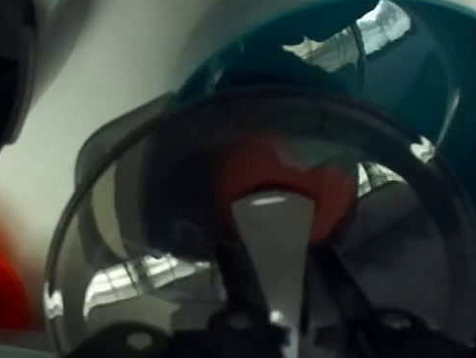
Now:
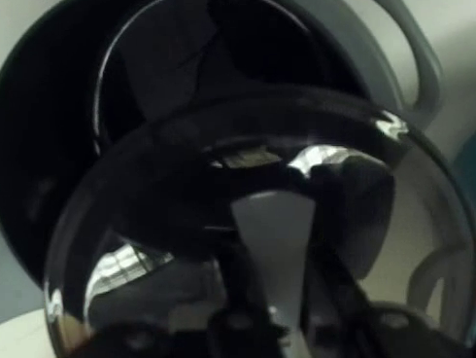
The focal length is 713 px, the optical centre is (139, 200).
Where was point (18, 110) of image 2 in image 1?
out of view
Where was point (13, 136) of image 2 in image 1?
out of view
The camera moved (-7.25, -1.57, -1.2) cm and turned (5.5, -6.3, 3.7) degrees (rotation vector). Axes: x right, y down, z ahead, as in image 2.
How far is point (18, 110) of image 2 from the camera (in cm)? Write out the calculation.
Same point in image 1: out of view, so can't triangulate
Depth by eye: about 20.7 cm
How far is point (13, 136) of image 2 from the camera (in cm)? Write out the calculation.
Same point in image 1: out of view, so can't triangulate
Depth by eye: about 21.0 cm
